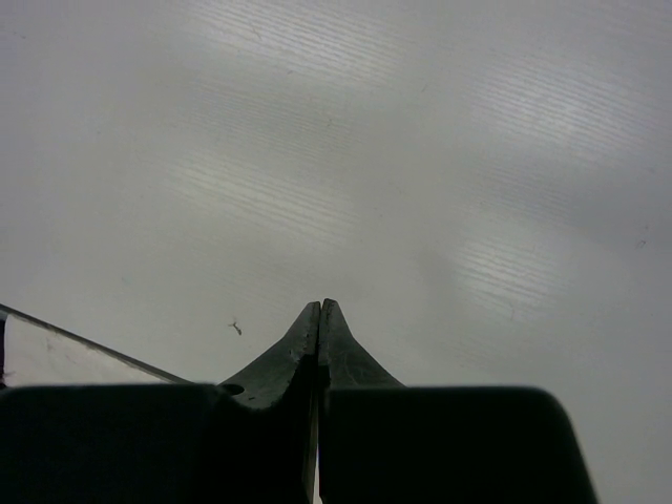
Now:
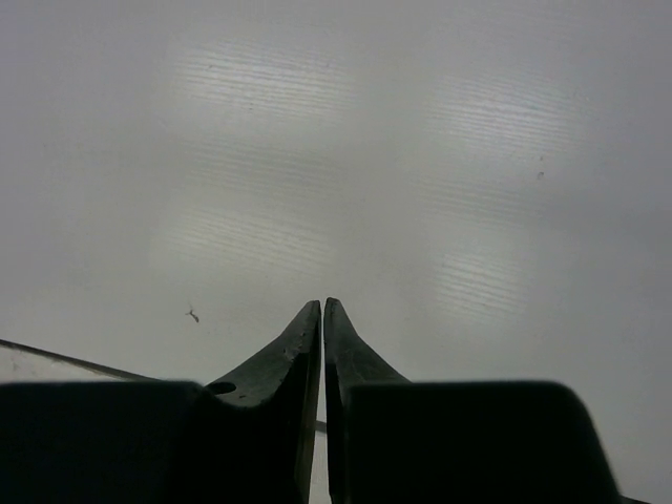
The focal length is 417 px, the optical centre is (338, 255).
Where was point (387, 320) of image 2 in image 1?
[441, 365]
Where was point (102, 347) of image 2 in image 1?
[138, 342]
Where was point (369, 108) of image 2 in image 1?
[462, 145]
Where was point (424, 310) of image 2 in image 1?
[482, 361]
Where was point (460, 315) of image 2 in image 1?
[519, 372]
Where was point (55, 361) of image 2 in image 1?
[89, 348]
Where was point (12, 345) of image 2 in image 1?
[48, 326]
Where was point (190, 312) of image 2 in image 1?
[233, 324]
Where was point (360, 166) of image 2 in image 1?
[441, 206]
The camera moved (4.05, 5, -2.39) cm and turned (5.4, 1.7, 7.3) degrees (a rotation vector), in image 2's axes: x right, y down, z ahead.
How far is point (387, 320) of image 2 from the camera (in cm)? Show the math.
In image 1: (441, 365)
Lens distortion: small
Without the rotation = (441, 365) rotated by (-5.4, -1.7, -7.3) degrees = (447, 393)
Shift in y = 393 − 320 = 73 px
Pixels from centre = 393 − 255 = 138 px
Depth = (focal length × move down − pixels from centre × move ahead) ÷ shift = (417 × 5 − 138 × (-2.39)) ÷ 73 = (2085 − (-329.82)) ÷ 73 = 2414.82 ÷ 73 = 33.1 cm
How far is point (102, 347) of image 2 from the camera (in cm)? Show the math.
In image 1: (138, 342)
Lens distortion: small
Without the rotation = (138, 342) rotated by (-5.4, -1.7, -7.3) degrees = (133, 412)
Shift in y = 412 − 347 = 65 px
Pixels from centre = 412 − 255 = 157 px
Depth = (focal length × move down − pixels from centre × move ahead) ÷ shift = (417 × 5 − 157 × (-2.39)) ÷ 65 = (2085 − (-375.23)) ÷ 65 = 2460.23 ÷ 65 = 37.8 cm
